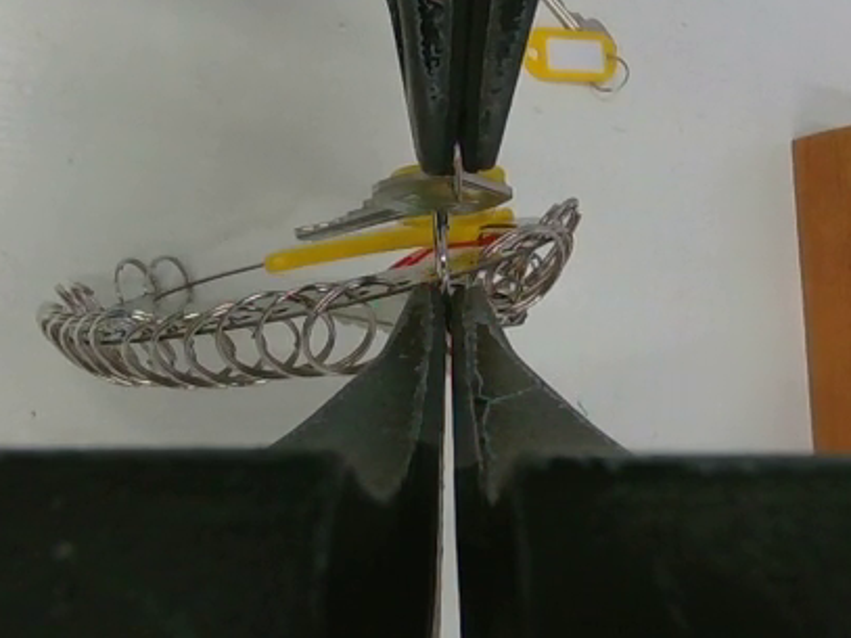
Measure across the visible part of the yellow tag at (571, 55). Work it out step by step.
Real span ≈ 2.3 cm
Edge pixels: (568, 83), (574, 31)
Apparent span = √((574 − 568)² + (83 − 31)²) = 52 px
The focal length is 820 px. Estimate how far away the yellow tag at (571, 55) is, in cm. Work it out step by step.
Distance = focal length × real span / apparent span = 820 × 2.3 / 52 = 36.3 cm
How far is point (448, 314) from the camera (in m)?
0.129
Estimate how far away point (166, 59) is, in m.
0.260
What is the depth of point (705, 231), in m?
0.379
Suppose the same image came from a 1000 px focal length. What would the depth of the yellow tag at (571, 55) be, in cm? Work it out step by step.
Distance = focal length × real span / apparent span = 1000 × 2.3 / 52 = 44.2 cm
